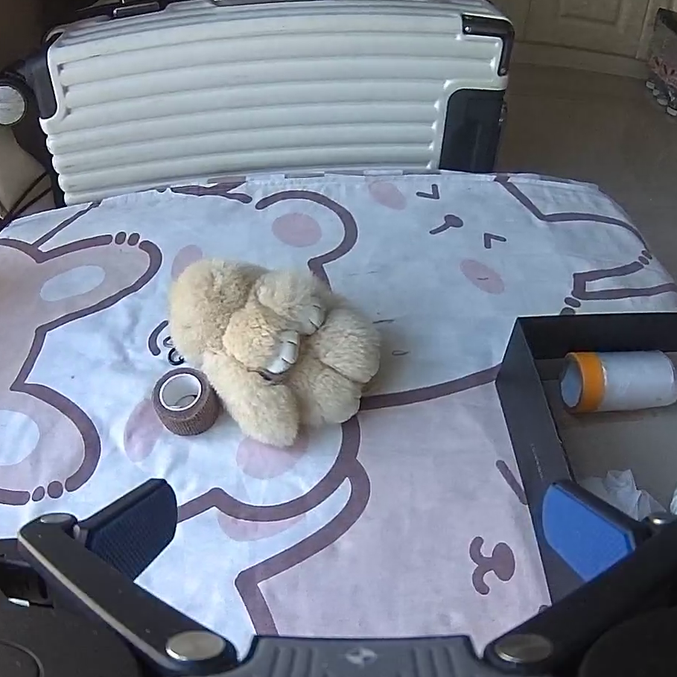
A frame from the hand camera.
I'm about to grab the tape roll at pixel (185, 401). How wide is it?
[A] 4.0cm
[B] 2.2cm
[A] 4.0cm
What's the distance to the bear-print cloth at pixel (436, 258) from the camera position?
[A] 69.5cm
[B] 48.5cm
[B] 48.5cm
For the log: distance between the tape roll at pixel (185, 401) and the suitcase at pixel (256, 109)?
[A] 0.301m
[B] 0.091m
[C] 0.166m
[A] 0.301m
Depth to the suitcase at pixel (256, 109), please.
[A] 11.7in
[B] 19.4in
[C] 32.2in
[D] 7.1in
[B] 19.4in
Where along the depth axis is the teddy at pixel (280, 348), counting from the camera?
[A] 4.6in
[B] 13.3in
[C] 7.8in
[B] 13.3in
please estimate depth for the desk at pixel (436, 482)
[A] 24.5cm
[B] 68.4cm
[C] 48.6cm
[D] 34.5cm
[D] 34.5cm
